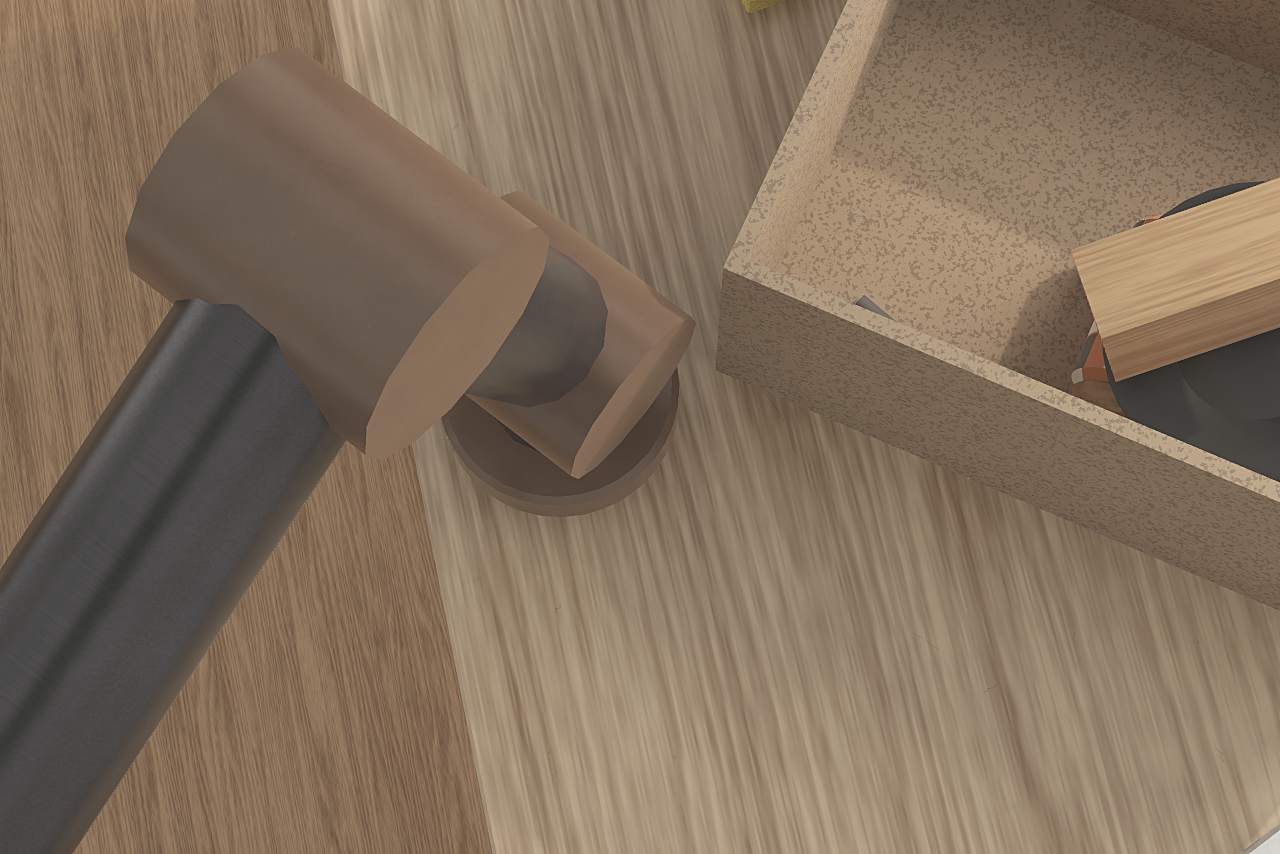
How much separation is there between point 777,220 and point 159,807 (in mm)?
966

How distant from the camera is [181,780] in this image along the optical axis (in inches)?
72.20

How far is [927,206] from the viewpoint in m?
1.23

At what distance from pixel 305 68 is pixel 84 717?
233 mm

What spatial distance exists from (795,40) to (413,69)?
221 mm

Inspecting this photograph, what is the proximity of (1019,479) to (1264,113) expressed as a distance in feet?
0.90

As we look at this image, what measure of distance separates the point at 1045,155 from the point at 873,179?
9.9 centimetres

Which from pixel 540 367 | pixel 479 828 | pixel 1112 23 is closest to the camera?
pixel 540 367

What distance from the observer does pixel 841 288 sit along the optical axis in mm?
1213

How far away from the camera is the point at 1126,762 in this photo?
1.15 metres

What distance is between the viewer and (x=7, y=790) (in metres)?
0.73

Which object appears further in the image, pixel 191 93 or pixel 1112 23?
pixel 191 93

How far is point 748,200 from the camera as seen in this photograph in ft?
4.04

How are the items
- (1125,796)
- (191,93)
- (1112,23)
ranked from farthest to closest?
1. (191,93)
2. (1112,23)
3. (1125,796)

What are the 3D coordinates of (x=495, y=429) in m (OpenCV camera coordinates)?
(-0.077, 0.001, 1.160)

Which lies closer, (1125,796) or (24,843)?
(24,843)

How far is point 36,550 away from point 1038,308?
0.64m

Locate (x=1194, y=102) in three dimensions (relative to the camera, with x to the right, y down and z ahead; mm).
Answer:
(316, -185, 1240)

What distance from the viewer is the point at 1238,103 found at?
1.24 metres

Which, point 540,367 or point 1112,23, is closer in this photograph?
point 540,367

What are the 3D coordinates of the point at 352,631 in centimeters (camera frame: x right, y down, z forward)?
(-24.7, 17.6, 186.6)

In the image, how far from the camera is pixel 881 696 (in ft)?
3.79

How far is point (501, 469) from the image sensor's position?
1.16 metres
